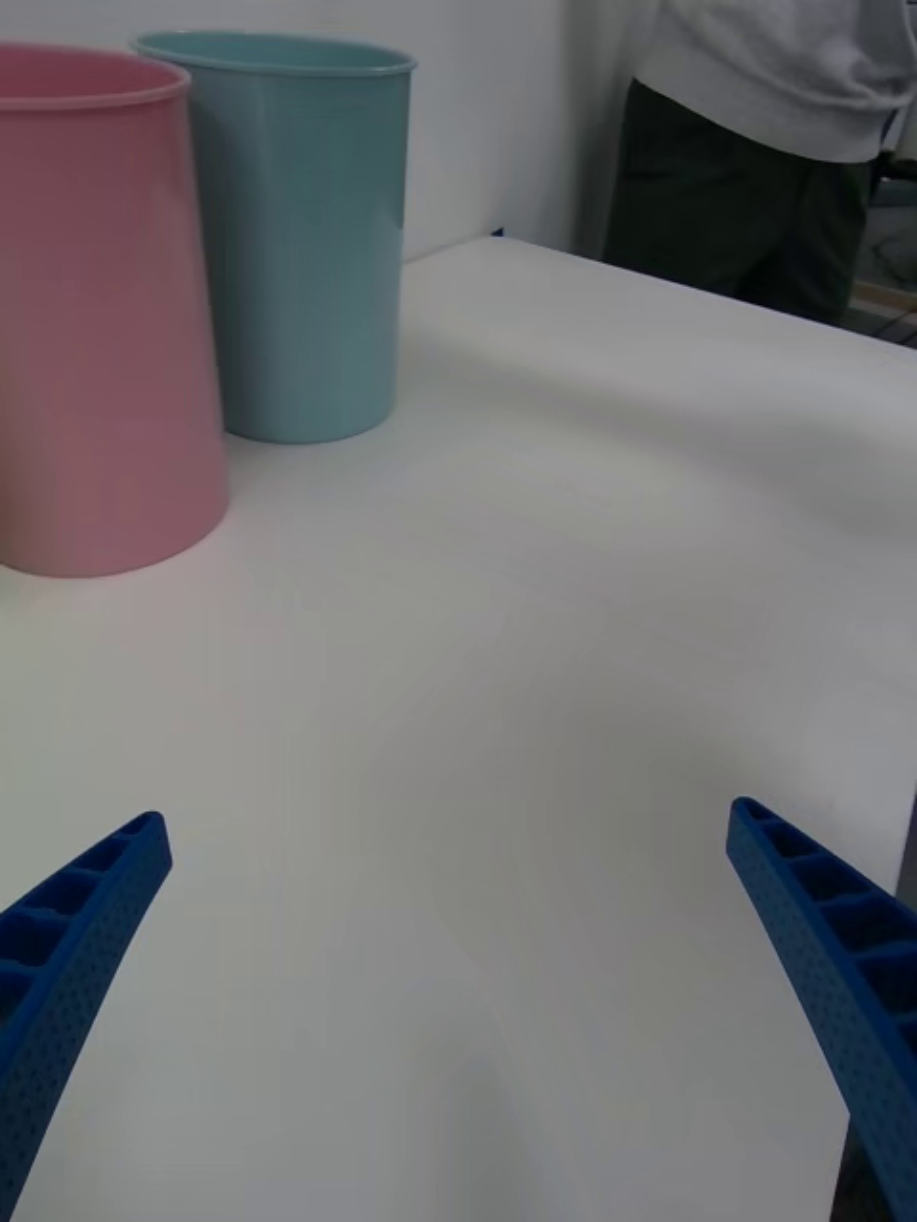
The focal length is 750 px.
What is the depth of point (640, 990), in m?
0.274
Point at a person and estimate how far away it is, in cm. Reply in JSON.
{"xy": [767, 134], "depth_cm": 92.8}
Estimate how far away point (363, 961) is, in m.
0.264
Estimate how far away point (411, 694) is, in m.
0.355
